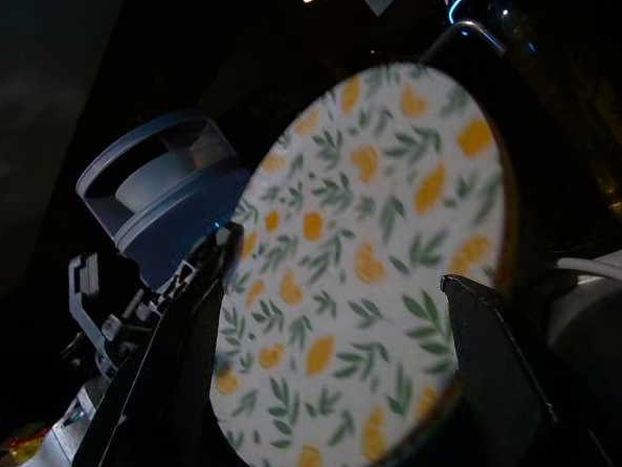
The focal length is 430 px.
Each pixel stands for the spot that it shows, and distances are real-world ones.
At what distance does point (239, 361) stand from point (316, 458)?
0.272ft

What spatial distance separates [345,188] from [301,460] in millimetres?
130

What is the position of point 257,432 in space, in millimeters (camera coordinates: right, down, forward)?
(-26, 95, 201)

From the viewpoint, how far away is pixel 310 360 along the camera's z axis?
193 millimetres

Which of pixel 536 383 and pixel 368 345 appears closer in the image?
pixel 536 383

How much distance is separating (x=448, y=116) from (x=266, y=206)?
5.46 inches

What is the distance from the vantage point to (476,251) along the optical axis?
147 millimetres

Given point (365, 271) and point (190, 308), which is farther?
point (365, 271)

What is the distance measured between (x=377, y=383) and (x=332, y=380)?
26mm

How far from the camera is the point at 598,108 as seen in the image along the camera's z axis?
400 millimetres

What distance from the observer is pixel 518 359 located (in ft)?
0.258

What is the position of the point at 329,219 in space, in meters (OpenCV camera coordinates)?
(0.010, -0.008, 0.228)

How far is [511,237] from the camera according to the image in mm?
141

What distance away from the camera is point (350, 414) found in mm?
162

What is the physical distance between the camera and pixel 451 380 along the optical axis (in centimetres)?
13.6

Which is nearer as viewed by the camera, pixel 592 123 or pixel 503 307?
pixel 503 307

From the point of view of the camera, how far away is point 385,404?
151 millimetres

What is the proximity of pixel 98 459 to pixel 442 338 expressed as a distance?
110 millimetres

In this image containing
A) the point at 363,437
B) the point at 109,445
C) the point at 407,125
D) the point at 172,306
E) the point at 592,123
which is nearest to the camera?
the point at 109,445

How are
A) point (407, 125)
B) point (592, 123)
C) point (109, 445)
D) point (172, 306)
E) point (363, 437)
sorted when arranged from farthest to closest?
point (592, 123)
point (407, 125)
point (363, 437)
point (172, 306)
point (109, 445)

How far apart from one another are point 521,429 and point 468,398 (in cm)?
2.5

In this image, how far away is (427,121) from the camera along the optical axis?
0.190 metres

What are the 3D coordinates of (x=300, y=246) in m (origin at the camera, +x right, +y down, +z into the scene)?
(-0.006, 0.007, 0.238)
